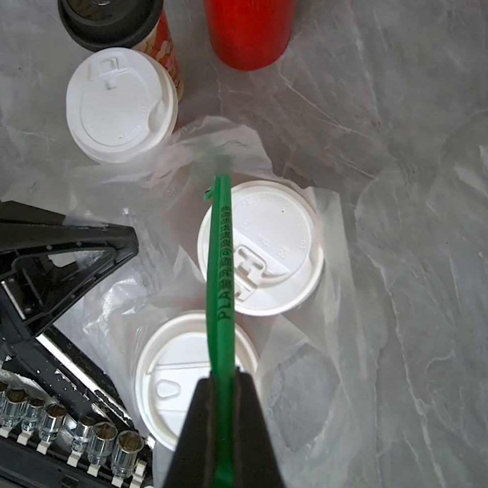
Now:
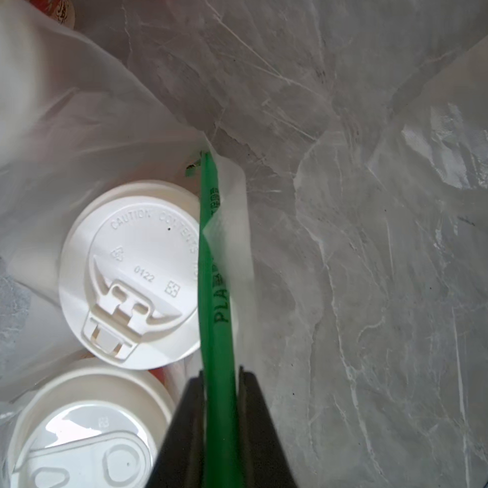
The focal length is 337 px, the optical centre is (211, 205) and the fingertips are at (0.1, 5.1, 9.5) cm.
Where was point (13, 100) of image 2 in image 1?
[160, 124]
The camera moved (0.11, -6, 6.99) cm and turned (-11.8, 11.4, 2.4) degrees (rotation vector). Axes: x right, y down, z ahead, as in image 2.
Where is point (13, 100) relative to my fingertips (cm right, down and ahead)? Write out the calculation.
In image 1: (160, 124)
Lens distortion: small
Without the rotation = (160, 124) rotated by (11.8, -11.4, -2.4) degrees = (76, 42)
Shift in x = 76 − 13 = 63 px
Pixels from centre = 76 − 211 = -135 px
Depth = (focal length × move right − pixels from centre × move ahead) ÷ shift = (337 × 0.11 − (-135) × 6.99) ÷ 63 = (37.07 − (-943.65)) ÷ 63 = 980.72 ÷ 63 = 15.6 cm
Right of the camera ≈ -9.2 cm
Down from the camera ≈ -4.5 cm
From the fingertips = (right, down, depth) − fingertips = (-9.2, -4.5, 15.6) − (0.1, 5.1, 9.5) = (-9.3, -9.6, 6.1) cm
Between the fingers? no
